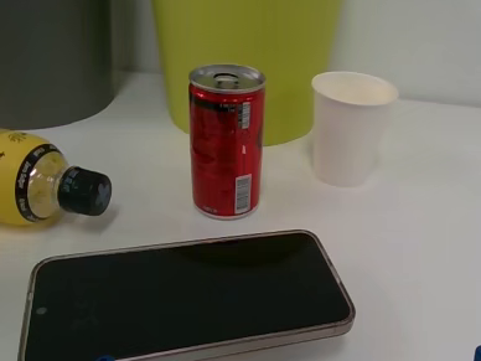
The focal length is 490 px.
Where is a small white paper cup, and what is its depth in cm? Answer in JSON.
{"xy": [350, 125], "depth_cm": 38.6}
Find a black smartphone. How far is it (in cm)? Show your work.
Position in the image: (184, 298)
Edge pixels: (22, 328), (335, 271)
Size in pixels = sqrt((335 - 22)^2 + (328 - 271)^2) = 318 px
Actual size ≈ 16.3 cm
Depth = focal length * actual size / size in pixels = 490 * 16.3 / 318 = 25.1 cm
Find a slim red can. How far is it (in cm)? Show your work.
Position in the image: (227, 143)
Edge pixels: (226, 65), (226, 217)
Size in pixels = 217 - 65 = 152 px
Actual size ≈ 11.1 cm
Depth = focal length * actual size / size in pixels = 490 * 11.1 / 152 = 35.8 cm
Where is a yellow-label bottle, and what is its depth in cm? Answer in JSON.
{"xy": [44, 181], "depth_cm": 31.8}
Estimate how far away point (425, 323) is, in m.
0.309
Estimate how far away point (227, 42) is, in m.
0.409
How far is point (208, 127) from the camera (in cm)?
32.5
